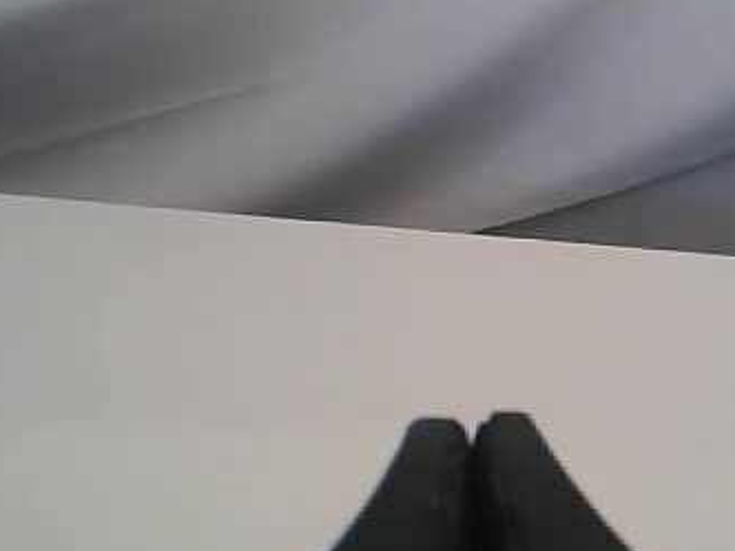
Which lies at a shorter distance from the camera: point x=689, y=140 or point x=133, y=481?
A) point x=689, y=140 B) point x=133, y=481
=> B
So which is further, point x=65, y=18 or point x=694, y=406?
A) point x=65, y=18 B) point x=694, y=406
=> A
Estimate how far from the lens point x=322, y=136 is.
A) 0.94 m B) 0.43 m C) 4.56 m D) 2.07 m
=> A
What's the depth of point x=21, y=209 in this frame?
A) 0.35 m B) 0.75 m
=> B
distance from point x=21, y=209 to point x=519, y=286?
A) 0.34 m B) 0.16 m
=> A
Find the depth of point x=519, y=286.
A) 0.64 m B) 1.38 m C) 2.98 m
=> A
What is the direct line distance between point x=689, y=140 and point x=694, y=406?
A) 0.90 m B) 0.42 m
=> B
